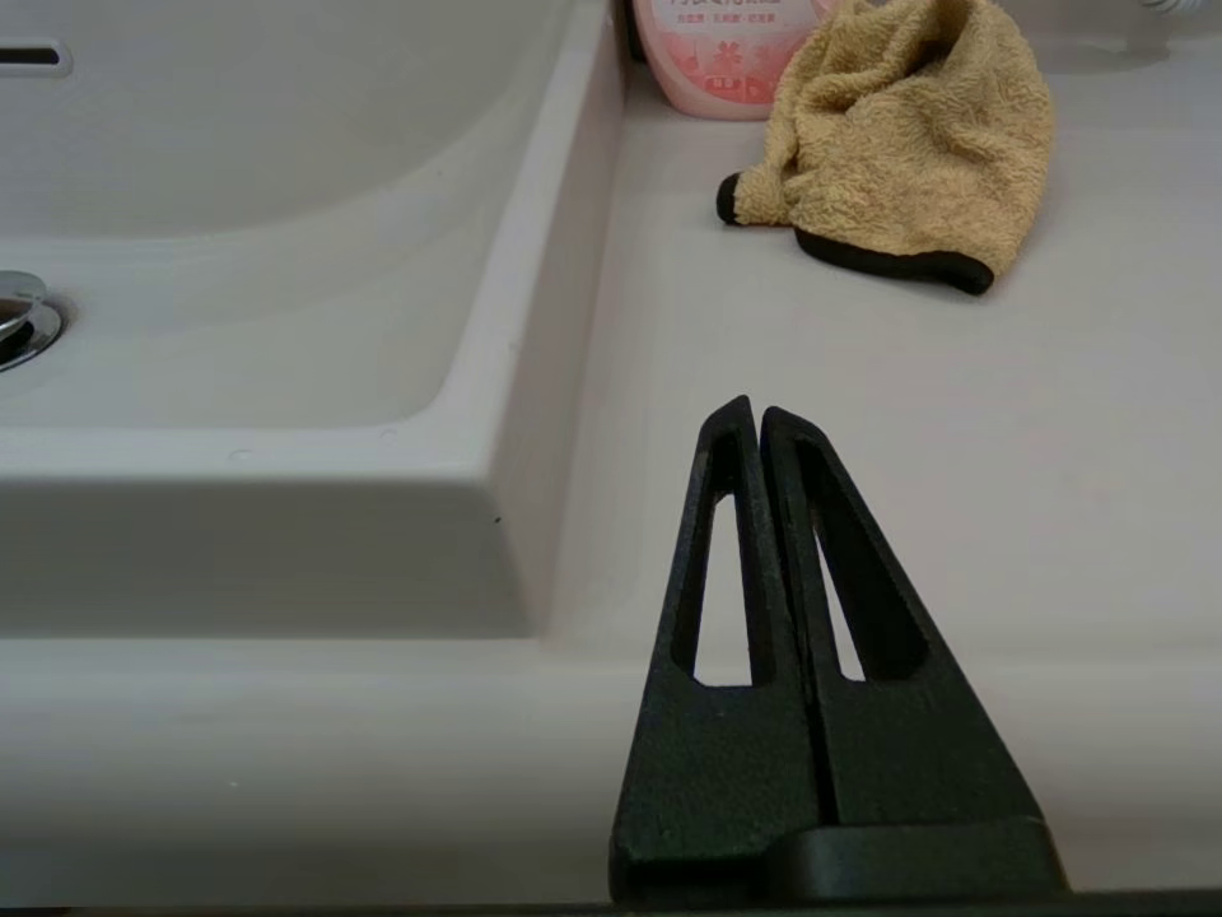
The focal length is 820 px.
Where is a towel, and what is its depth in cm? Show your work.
Position in the image: (909, 131)
Endpoints: (780, 81), (1044, 184)
Size in pixels = √((1044 − 780)² + (184 − 81)²) = 283 px
True size ≈ 12.2 cm
Depth = focal length × true size ÷ size in pixels = 820 × 12.2 ÷ 283 = 35.3 cm
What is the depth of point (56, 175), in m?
0.428
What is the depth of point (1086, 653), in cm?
20.2
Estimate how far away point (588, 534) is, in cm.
22.9
